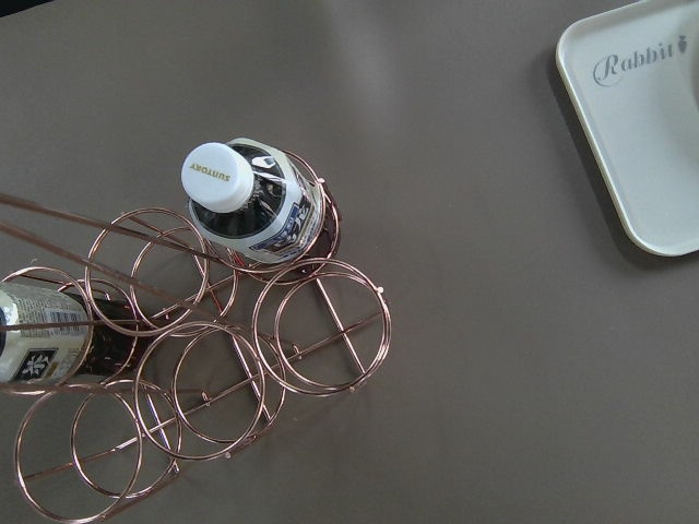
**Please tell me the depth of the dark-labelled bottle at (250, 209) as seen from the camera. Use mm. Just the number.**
259

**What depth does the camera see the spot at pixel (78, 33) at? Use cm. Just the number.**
51.0

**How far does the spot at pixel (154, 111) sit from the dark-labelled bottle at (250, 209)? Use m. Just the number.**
0.290

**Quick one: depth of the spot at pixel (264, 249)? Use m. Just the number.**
0.286

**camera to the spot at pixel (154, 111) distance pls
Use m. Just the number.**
0.486

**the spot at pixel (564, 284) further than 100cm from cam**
no

